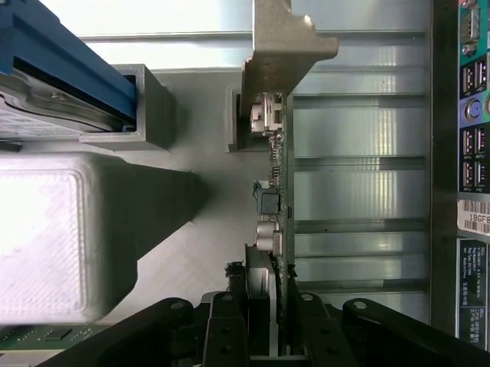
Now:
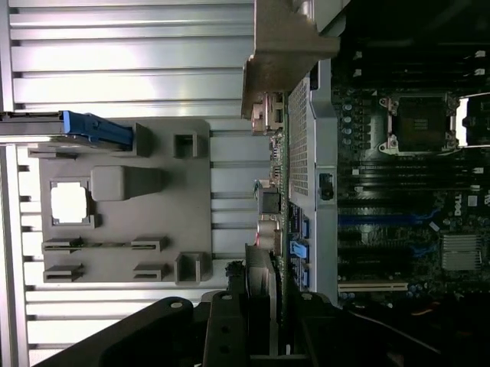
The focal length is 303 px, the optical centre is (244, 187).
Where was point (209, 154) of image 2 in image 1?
[290, 144]
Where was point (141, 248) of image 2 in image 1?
hidden
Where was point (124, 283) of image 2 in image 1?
out of view
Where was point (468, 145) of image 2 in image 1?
out of view
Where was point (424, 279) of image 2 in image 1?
out of view
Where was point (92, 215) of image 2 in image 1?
hidden
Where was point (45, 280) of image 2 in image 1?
out of view
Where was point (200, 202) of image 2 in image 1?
hidden
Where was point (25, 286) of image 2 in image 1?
out of view
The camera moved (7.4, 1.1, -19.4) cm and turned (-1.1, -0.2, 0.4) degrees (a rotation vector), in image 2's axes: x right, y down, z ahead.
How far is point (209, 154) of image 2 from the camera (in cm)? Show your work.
In image 1: (290, 144)
Lens distortion: small
Corrected for the turn = (290, 144) rotated by (1.1, 0.2, -0.4) degrees = (291, 138)
Shift in x = 291 - 209 = 82 px
Pixels from centre = 291 - 244 = 47 px
Depth = (focal length * move right - pixels from centre * move ahead) / shift = (303 * 7.4 - 47 * (-19.4)) / 82 = (2242.2 - (-911.8)) / 82 = 3154 / 82 = 38.5 cm
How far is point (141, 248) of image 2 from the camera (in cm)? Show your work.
In image 1: hidden, so can't triangulate
Depth ≈ 36.2 cm
